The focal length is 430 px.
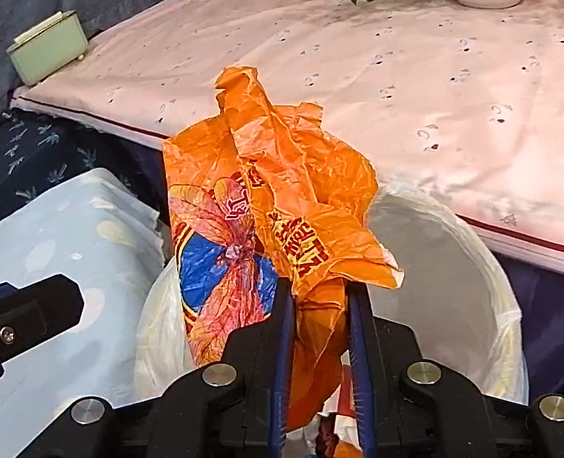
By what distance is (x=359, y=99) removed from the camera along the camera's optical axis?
404 millimetres

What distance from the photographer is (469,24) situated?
483mm

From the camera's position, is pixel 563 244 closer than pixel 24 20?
Yes

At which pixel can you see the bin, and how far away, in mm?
(459,268), 282 mm

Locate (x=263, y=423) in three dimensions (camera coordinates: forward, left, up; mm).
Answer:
(73, 4, -35)

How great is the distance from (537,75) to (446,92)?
10.3 centimetres

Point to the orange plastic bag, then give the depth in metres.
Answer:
[264,219], 0.144 metres

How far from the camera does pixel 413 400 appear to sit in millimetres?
75

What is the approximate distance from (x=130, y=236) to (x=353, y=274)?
391mm

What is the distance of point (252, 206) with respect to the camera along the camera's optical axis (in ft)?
0.490

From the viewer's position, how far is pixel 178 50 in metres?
0.696

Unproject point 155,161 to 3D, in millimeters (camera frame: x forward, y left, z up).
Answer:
(871, 267, 137)

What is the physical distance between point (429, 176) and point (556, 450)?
0.263m

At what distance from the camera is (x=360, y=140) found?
35.1 cm

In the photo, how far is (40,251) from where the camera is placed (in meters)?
0.435

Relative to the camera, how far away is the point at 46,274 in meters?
0.401

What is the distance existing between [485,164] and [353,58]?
25.6 cm

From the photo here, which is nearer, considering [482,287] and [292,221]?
[292,221]

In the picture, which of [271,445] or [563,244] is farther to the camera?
[563,244]
